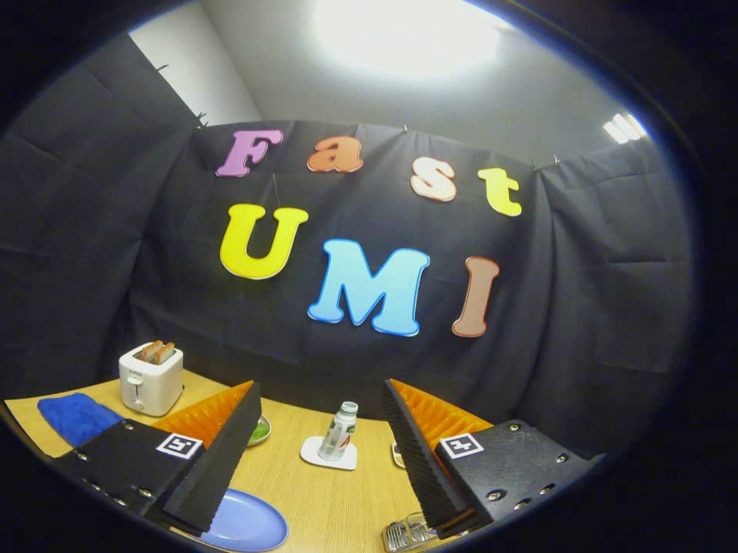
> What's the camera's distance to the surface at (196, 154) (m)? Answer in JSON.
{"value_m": 0.815}
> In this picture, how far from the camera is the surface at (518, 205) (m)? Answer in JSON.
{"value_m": 0.816}
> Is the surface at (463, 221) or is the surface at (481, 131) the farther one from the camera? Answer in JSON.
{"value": "surface at (481, 131)"}
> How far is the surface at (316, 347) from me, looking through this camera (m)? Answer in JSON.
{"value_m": 0.727}
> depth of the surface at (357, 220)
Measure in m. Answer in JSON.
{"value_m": 0.778}
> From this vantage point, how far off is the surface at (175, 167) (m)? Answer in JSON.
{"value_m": 0.806}
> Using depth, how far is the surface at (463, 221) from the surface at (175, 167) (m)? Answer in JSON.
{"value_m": 1.251}
